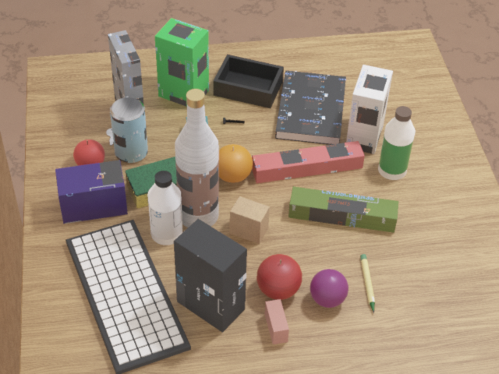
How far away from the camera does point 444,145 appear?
1.919m

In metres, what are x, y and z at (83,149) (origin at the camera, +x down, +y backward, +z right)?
(-0.071, -1.810, -0.319)

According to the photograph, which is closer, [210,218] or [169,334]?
[169,334]

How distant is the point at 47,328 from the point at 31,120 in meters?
0.523

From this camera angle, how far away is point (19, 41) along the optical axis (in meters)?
3.083

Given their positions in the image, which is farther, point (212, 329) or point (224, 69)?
point (224, 69)

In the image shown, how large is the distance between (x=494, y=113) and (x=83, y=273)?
167.0 cm

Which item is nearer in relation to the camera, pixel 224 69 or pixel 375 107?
pixel 375 107

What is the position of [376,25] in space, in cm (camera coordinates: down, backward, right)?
(-54.8, -318.7, 42.9)

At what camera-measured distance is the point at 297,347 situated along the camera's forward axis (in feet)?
5.187

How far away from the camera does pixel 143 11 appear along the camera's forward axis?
321.0 centimetres

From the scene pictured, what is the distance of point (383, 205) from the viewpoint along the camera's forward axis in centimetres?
175.0

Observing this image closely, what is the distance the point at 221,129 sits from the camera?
1935 millimetres

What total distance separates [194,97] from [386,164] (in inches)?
18.19

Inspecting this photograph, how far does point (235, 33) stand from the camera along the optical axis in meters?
3.137

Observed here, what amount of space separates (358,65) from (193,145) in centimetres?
62.1

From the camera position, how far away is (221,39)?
311.6 cm
